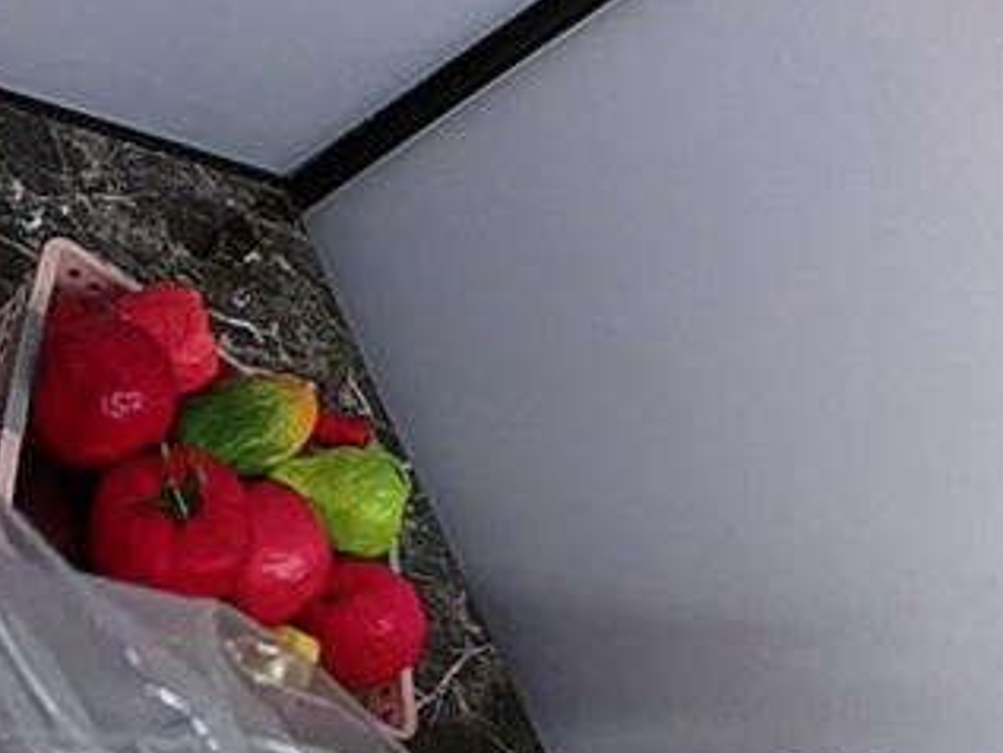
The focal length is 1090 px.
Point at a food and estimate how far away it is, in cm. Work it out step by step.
Location: (355, 488)
Endpoints: (322, 452), (396, 538)
Apparent size = sqrt((396 - 322)^2 + (538 - 452)^2) = 113 px
True size ≈ 6.7 cm
Distance = focal length * true size / apparent size = 1090 * 6.7 / 113 = 64.6 cm
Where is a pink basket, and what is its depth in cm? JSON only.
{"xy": [11, 340], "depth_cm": 52.0}
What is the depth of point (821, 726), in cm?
83.8
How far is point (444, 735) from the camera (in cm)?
76.9
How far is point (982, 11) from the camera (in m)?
0.840
